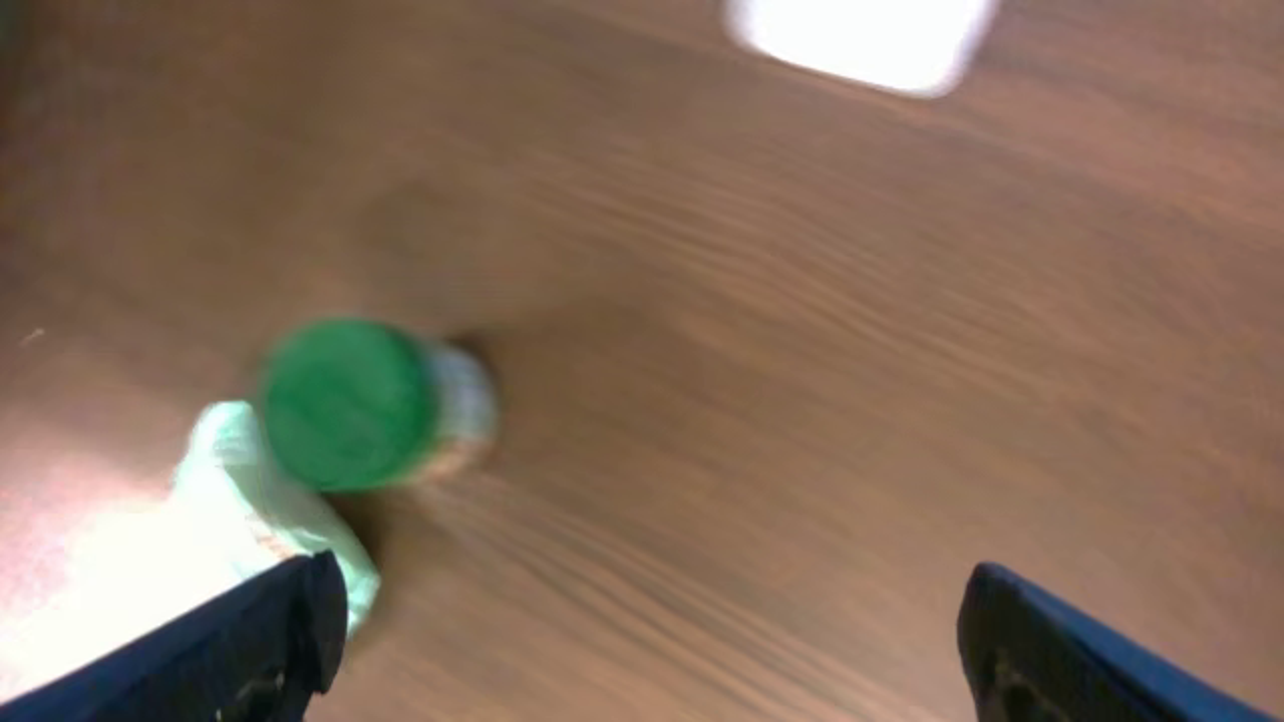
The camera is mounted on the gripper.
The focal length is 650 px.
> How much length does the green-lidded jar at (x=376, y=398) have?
98 mm
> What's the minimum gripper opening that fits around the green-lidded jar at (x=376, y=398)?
61 mm
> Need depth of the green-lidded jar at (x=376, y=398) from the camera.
242 mm
